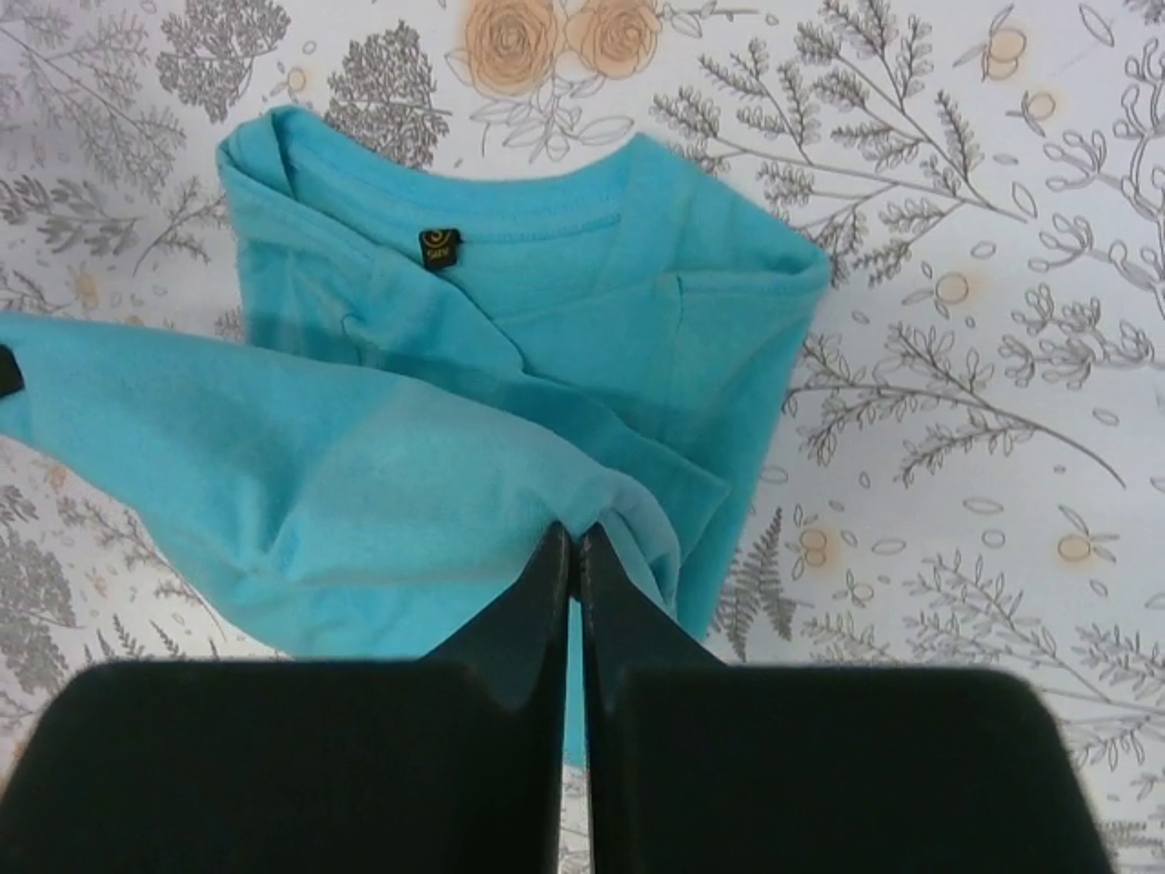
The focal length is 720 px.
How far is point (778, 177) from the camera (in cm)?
23.3
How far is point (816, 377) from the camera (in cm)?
24.0
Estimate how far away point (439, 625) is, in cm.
21.3
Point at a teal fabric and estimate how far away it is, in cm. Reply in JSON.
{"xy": [357, 472], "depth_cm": 17.5}
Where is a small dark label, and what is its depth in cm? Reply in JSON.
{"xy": [439, 244], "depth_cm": 27.0}
